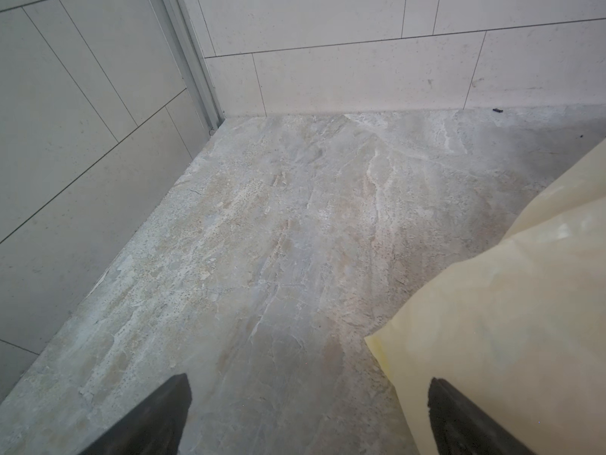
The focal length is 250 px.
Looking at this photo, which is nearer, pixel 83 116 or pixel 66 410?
pixel 66 410

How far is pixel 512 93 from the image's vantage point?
0.337 meters

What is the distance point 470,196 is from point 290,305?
0.188 m

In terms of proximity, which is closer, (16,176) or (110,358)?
(110,358)

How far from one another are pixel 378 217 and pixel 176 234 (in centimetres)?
20.2

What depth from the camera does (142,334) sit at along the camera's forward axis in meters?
0.192

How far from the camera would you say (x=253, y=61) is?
39.8 centimetres

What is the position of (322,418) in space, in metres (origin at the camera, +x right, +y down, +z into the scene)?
(0.011, 0.102, 0.139)

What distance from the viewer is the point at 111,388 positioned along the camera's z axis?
0.553 feet

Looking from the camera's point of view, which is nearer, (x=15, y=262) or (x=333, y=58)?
(x=15, y=262)

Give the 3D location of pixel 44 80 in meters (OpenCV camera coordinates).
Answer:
(-0.229, -0.123, 0.239)

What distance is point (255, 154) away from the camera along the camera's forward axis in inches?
13.56

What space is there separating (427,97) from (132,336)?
43.5 centimetres

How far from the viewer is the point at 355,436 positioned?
13.1 cm

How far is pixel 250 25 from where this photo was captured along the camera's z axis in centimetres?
37.0

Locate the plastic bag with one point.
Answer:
(547, 307)

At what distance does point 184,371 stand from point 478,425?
0.169 meters

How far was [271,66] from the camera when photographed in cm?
39.5
